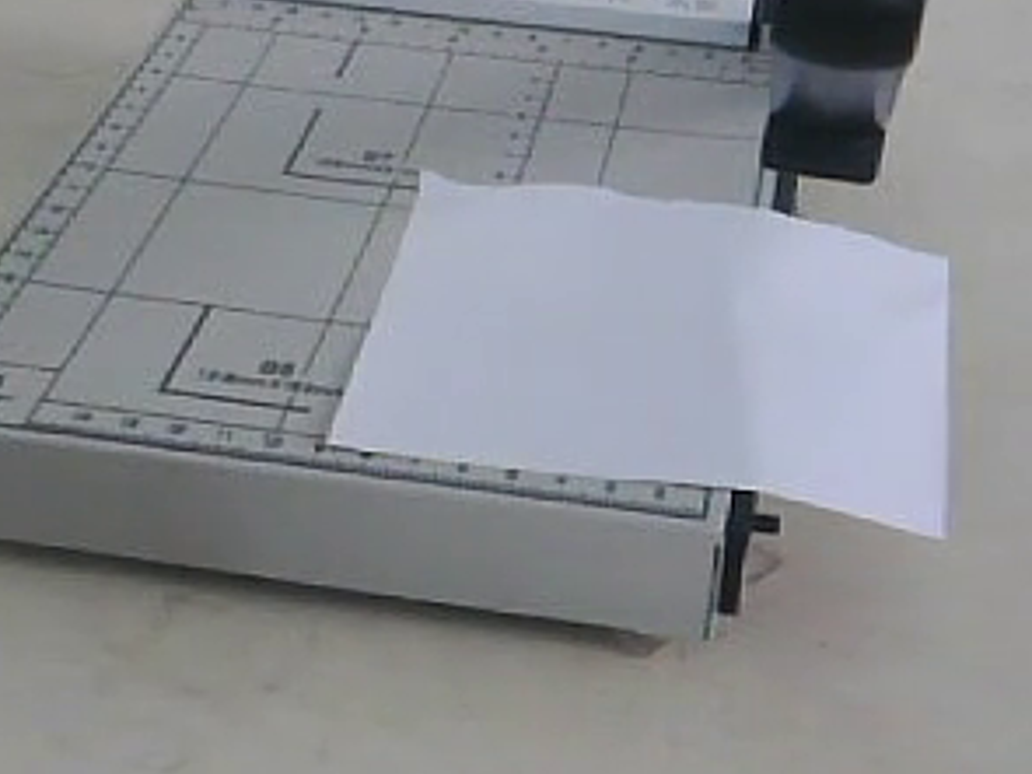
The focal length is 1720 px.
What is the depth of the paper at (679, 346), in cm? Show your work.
Real size ~ 13.0 cm
Endpoints: (378, 301), (945, 387)
Apparent size = sqrt((945 - 378)**2 + (387 - 301)**2) = 573 px
Distance from the camera = focal length * real size / apparent size = 1720 * 13.0 / 573 = 39.0 cm
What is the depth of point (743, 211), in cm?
42.1
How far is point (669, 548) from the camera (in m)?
0.343
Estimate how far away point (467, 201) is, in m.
0.425
